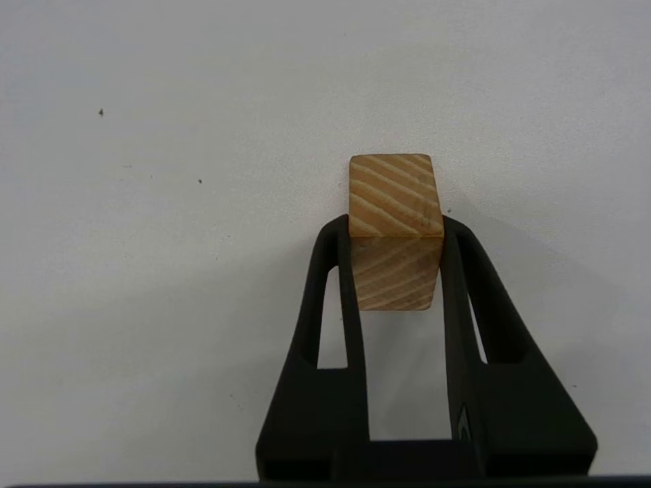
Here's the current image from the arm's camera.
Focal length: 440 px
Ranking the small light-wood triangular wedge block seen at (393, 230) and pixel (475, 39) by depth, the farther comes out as pixel (475, 39).
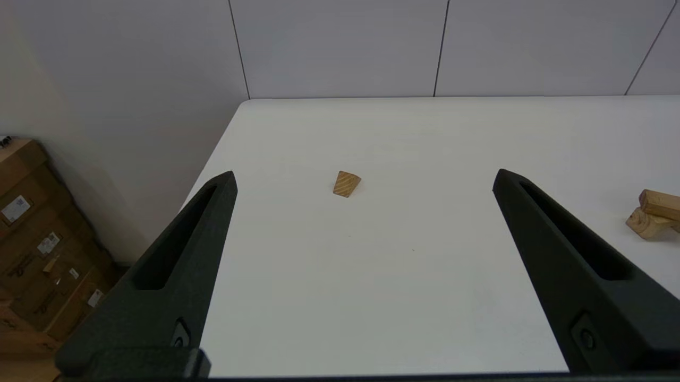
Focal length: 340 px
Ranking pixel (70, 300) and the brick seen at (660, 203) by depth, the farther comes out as pixel (70, 300).
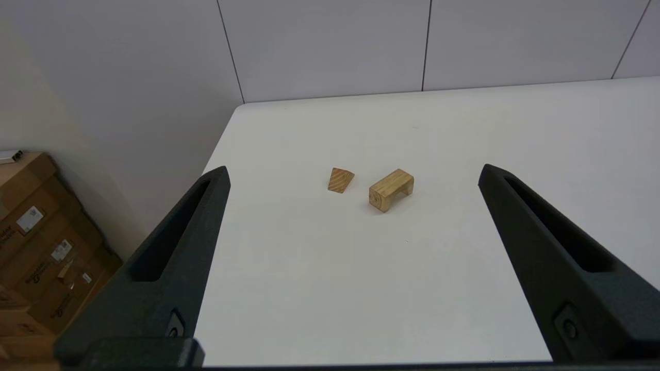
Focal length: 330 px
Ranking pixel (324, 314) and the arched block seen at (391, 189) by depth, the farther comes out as the arched block seen at (391, 189).
